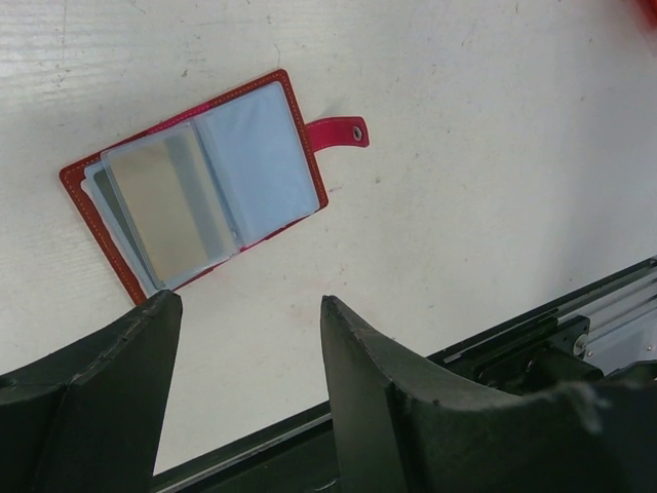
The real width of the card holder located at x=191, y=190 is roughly 101 millimeters.
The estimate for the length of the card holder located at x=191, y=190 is 197 millimeters.
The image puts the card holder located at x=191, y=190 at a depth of 290 millimeters.
